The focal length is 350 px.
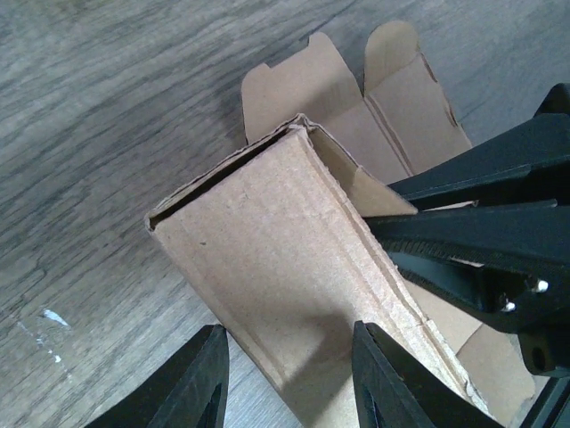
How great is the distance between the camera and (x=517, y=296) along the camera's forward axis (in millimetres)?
114

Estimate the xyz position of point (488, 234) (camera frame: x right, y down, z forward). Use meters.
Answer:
(0.057, 0.005, 0.098)

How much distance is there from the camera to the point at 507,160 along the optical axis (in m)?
0.109

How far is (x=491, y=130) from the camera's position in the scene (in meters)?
0.253

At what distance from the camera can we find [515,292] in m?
0.115

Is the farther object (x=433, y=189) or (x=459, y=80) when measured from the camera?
(x=459, y=80)

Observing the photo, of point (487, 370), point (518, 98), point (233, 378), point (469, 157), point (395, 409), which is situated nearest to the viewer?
point (395, 409)

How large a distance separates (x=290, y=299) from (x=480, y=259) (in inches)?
2.22

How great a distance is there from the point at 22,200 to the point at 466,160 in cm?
17.8

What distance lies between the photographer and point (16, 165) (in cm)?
14.9

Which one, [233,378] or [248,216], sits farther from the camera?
[233,378]

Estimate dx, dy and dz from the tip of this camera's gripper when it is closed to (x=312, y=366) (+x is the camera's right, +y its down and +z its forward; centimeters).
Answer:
(0.6, 0.5, -0.2)

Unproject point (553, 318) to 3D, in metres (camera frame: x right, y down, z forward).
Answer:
(0.088, 0.034, 0.114)

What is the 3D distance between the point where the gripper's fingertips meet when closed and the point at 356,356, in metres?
0.018

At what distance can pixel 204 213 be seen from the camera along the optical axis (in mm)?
87

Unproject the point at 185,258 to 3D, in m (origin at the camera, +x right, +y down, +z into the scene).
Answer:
(-0.025, 0.010, 0.086)

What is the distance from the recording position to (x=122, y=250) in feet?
0.532

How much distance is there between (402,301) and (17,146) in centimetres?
16.8

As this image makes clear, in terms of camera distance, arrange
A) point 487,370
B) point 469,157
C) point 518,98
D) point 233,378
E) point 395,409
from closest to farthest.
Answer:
point 395,409, point 469,157, point 233,378, point 487,370, point 518,98

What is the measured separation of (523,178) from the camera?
0.360 feet

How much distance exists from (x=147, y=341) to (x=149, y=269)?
34 millimetres

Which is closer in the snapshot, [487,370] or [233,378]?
[233,378]

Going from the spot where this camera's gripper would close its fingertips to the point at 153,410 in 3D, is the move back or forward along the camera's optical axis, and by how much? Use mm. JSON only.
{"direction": "back", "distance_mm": 42}

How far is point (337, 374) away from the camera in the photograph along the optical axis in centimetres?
9.5

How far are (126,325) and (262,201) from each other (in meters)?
0.112

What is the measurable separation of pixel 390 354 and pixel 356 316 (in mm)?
25

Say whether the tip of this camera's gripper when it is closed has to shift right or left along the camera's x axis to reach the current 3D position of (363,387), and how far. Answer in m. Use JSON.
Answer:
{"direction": "right", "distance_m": 0.018}
